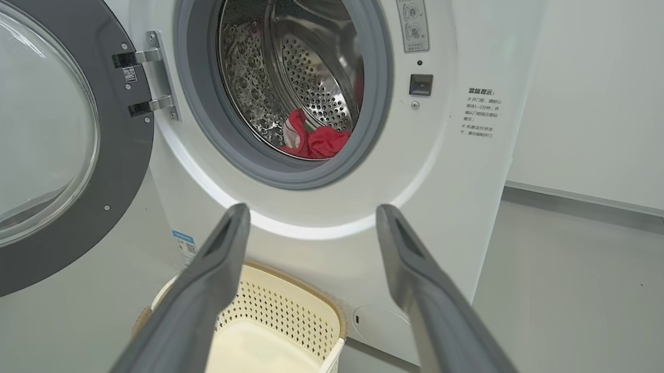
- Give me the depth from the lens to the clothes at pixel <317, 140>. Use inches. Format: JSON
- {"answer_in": 20.3}
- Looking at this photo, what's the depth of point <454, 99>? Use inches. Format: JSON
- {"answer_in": 12.2}
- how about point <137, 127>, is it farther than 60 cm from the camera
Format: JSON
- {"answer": false}
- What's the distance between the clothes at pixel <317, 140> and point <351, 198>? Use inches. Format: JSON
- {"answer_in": 5.4}
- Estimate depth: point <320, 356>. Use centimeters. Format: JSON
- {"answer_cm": 49.3}
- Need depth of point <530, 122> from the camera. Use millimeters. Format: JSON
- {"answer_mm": 830}
